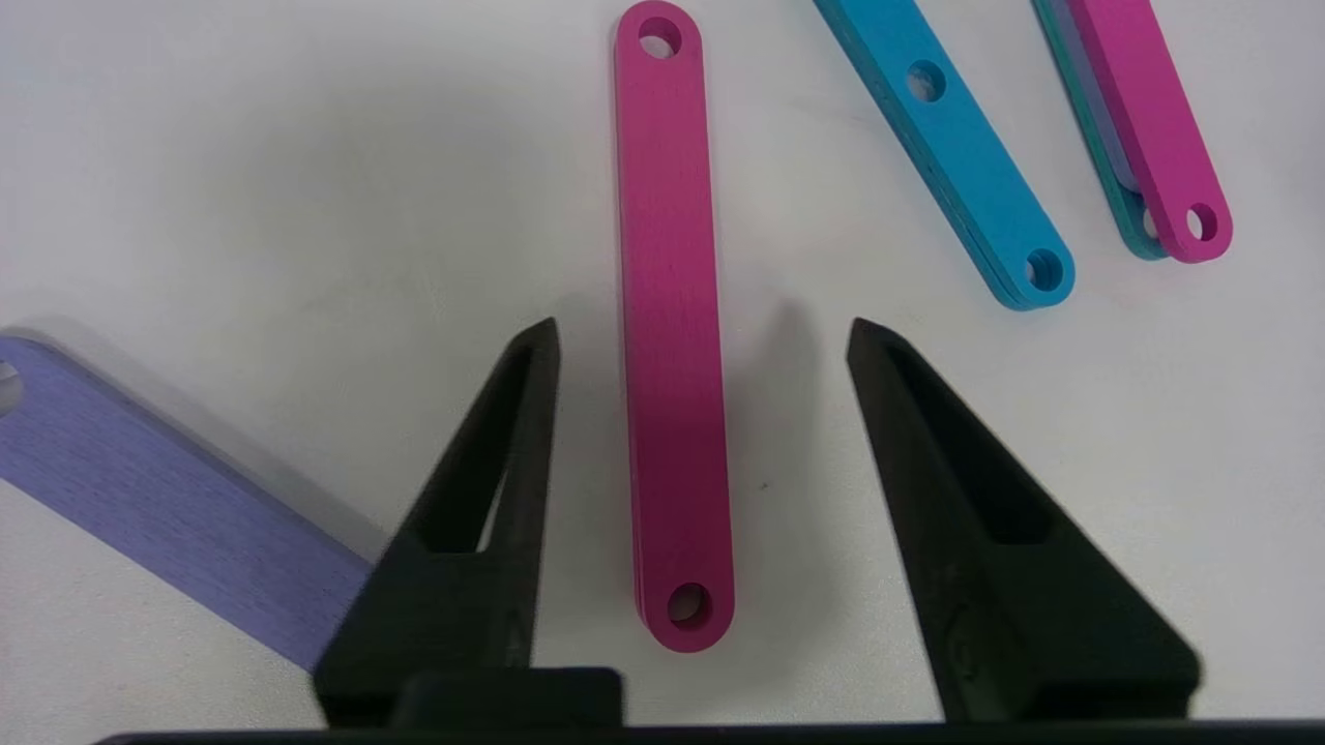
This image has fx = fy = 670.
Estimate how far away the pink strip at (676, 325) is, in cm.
13.7
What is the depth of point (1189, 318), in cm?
17.4
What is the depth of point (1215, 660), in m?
0.162
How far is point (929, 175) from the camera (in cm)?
15.6
